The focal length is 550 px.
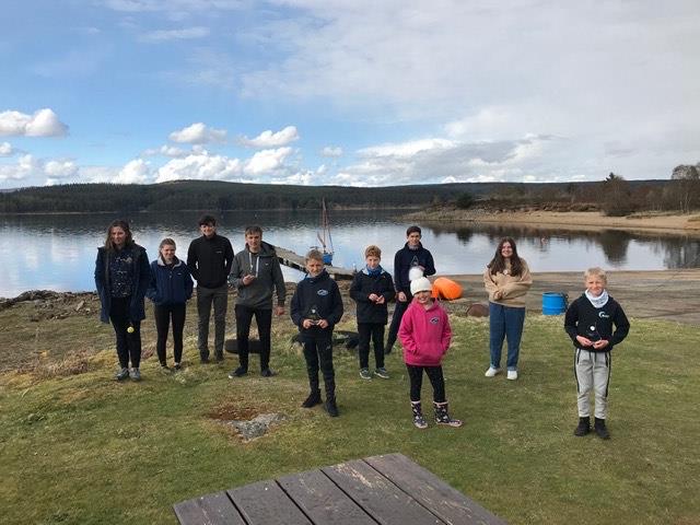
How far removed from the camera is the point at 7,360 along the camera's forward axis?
11.9 meters

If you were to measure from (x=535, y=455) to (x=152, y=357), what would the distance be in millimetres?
6299

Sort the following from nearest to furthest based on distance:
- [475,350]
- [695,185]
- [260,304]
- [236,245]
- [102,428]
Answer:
[102,428], [260,304], [475,350], [236,245], [695,185]

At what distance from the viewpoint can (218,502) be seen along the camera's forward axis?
262 cm

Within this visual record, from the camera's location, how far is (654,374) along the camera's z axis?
23.7ft

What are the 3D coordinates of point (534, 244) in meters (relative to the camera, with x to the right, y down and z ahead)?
(18.58, -1.82, 55.62)

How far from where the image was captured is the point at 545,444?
5.16 meters

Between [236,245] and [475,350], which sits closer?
[475,350]

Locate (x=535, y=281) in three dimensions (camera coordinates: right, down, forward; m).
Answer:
(8.23, 0.85, 24.48)

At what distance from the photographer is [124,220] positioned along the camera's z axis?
22.7ft

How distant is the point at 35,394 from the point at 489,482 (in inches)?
218

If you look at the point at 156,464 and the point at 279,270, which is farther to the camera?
the point at 279,270

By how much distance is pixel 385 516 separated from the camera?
2.48 metres

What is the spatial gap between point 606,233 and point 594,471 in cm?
6656

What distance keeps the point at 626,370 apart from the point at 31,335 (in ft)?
46.7

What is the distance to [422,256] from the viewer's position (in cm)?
813

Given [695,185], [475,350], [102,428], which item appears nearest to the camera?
[102,428]

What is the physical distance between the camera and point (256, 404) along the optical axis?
20.6 ft

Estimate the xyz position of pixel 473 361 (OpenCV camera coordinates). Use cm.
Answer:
(180, 145, 808)

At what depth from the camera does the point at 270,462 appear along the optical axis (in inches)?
188

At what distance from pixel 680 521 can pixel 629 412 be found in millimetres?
2127

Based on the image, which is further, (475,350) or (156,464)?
(475,350)

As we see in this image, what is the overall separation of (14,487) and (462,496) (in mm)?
3751
